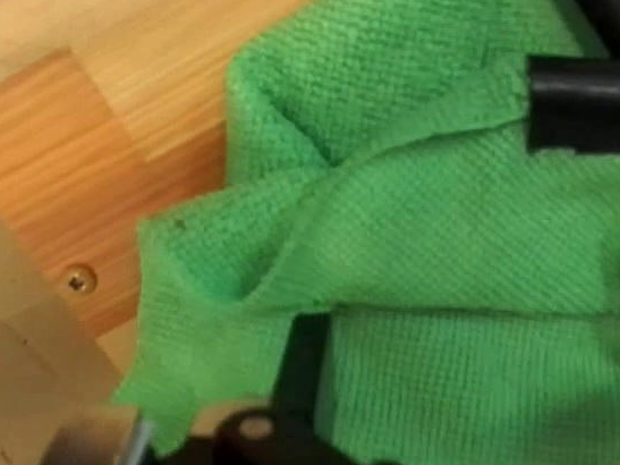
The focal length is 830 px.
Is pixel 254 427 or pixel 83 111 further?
pixel 83 111

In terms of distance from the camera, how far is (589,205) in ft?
0.551

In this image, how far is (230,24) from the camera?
187 millimetres

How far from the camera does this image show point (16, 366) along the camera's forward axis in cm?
32.0

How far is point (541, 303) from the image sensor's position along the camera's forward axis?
172 millimetres

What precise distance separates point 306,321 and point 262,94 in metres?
0.053

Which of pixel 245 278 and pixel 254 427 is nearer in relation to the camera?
pixel 254 427

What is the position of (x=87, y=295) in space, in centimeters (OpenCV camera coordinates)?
(-5.3, 1.5, 21.0)

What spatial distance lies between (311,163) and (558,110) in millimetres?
53

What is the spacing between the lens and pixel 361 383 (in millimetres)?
184

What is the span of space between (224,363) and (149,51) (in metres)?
0.070

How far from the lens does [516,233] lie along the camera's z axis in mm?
170

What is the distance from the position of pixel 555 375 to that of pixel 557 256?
1.13 inches

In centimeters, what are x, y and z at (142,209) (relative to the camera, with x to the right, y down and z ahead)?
(-3.9, -0.5, 20.3)

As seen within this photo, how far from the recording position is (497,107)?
165mm

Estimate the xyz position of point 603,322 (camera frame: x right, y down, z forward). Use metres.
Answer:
(0.064, 0.020, 0.176)

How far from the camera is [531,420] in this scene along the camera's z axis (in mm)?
182

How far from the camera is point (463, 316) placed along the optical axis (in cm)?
17.8

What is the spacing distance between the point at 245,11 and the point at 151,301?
6.6 centimetres

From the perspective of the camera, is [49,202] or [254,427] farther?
[49,202]

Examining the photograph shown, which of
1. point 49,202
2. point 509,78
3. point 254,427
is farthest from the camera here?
point 49,202

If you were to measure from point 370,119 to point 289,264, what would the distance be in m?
0.035

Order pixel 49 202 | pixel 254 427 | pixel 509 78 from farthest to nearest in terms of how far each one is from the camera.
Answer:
pixel 49 202 → pixel 509 78 → pixel 254 427
